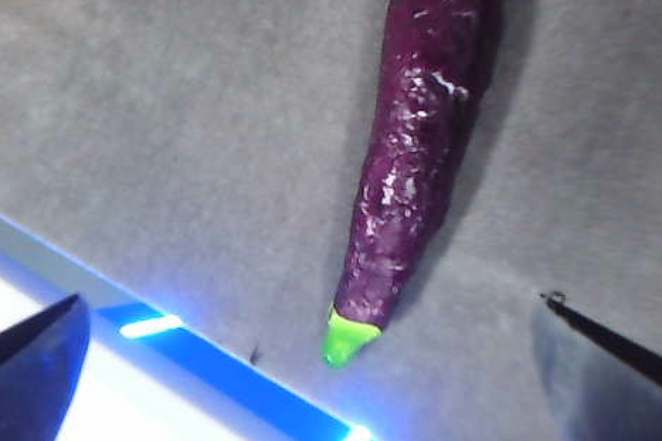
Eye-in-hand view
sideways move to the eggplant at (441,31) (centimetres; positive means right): +4
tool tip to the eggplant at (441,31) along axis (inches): 4
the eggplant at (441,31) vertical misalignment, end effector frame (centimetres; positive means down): -4
